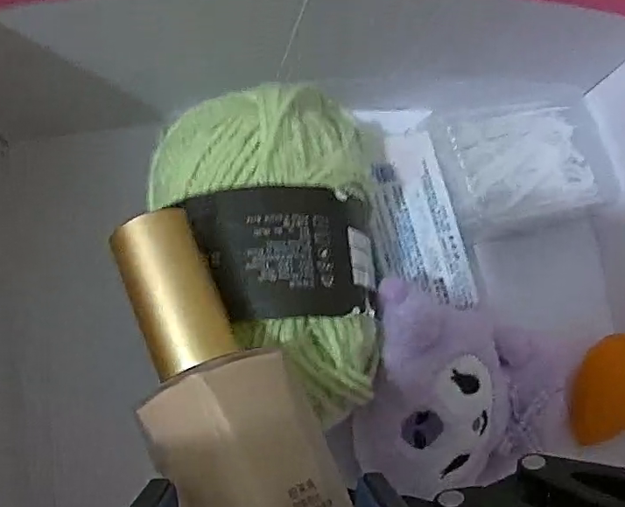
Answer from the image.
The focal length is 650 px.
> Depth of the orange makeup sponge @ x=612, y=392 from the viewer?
Roughly 26.2 cm
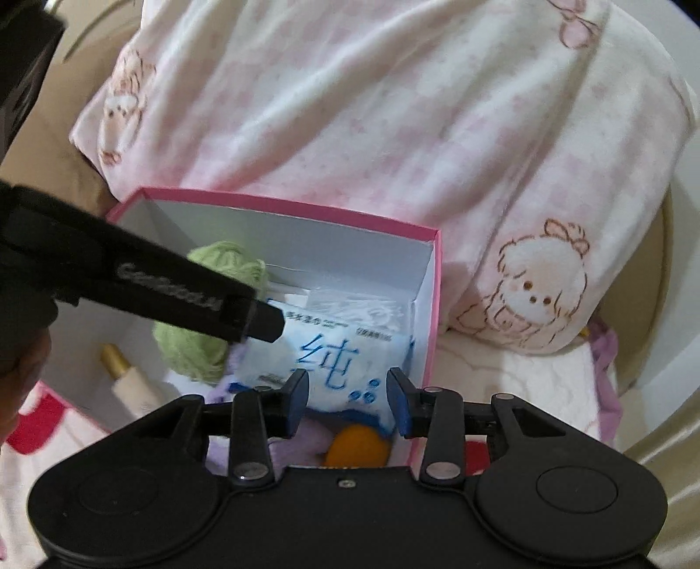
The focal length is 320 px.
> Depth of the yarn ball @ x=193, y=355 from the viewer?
Roughly 21.8 cm
